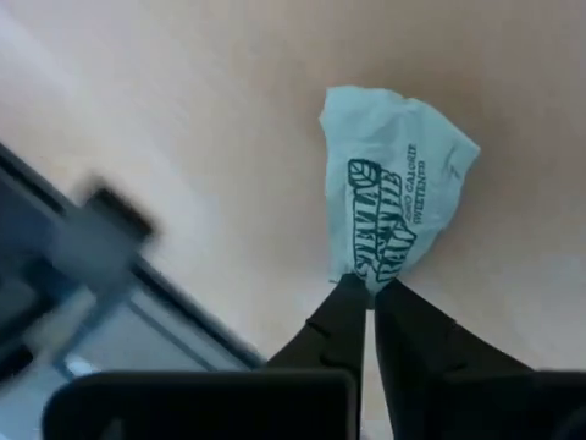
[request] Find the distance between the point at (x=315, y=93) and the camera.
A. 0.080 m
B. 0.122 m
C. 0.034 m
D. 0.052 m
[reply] A
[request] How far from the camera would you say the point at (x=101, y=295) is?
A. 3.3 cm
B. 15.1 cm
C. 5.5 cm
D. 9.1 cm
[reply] B
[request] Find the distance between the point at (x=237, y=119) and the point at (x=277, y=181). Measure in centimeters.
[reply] 1.7 cm
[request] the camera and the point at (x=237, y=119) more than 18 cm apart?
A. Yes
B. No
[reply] B
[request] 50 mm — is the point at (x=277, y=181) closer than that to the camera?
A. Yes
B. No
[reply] B
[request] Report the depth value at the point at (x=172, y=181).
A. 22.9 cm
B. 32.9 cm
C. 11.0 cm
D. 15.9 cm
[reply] C
